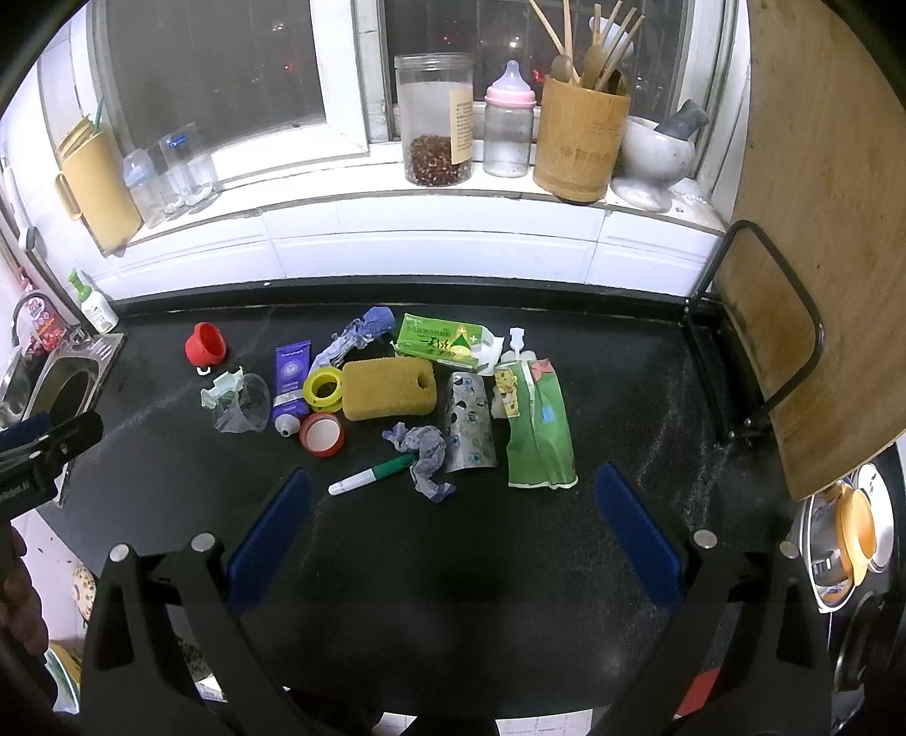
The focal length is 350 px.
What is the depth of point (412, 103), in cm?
29.5
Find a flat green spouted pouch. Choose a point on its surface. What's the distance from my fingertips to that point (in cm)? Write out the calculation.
Where the fingertips would meet: at (459, 468), depth ~ 12.9 cm
Flat green spouted pouch: at (537, 430), depth ~ 32.0 cm
Ahead = object depth - fingertip depth = 32.0 - 12.9 = 19.1 cm
Right of the fingertips ~ 7.6 cm
Down from the fingertips ~ 1.9 cm
Distance = sqrt(ahead**2 + right**2 + down**2) = sqrt(19.1**2 + 7.6**2 + 1.9**2) = 20.6 cm
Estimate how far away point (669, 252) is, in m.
0.399
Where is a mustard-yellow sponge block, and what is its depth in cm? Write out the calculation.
Position in the image: (389, 389)
Opposite edges: (343, 391), (435, 384)
Apparent span = sqrt((435 - 343)**2 + (391 - 384)**2) = 92 px
Real span ~ 10.4 cm
Distance = focal length * real span / apparent span = 350 * 10.4 / 92 = 39.6 cm
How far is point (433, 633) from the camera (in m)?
0.263
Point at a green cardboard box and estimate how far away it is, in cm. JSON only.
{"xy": [442, 343], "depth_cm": 42.4}
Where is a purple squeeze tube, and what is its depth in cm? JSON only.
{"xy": [292, 385], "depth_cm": 40.4}
